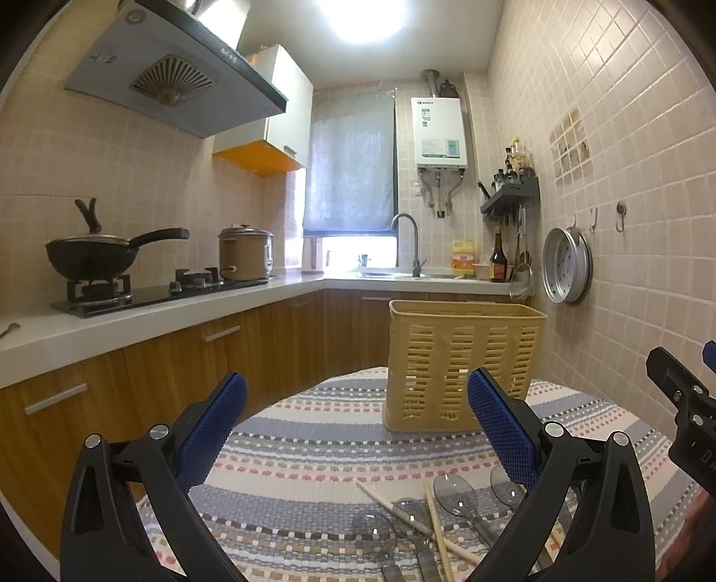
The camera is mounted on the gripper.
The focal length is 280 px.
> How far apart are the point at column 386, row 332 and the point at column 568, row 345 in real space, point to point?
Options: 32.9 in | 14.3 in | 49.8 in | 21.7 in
32.9 in
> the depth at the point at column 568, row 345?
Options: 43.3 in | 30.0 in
30.0 in
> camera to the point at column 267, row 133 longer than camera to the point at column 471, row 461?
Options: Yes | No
Yes
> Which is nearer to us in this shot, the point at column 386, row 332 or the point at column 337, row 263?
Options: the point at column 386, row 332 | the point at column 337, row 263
the point at column 386, row 332
